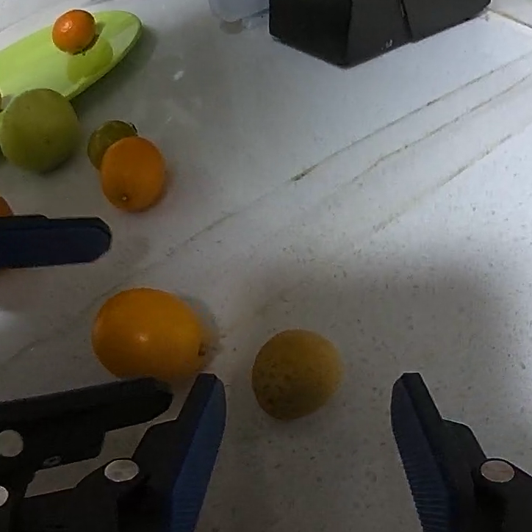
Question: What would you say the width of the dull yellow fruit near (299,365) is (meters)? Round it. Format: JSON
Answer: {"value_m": 0.03}

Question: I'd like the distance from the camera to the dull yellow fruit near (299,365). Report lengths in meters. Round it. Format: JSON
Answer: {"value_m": 0.13}

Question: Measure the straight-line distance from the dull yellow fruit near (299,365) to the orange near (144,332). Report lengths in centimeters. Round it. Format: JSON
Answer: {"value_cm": 5}

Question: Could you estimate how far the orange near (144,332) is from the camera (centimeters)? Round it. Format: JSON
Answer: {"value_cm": 13}

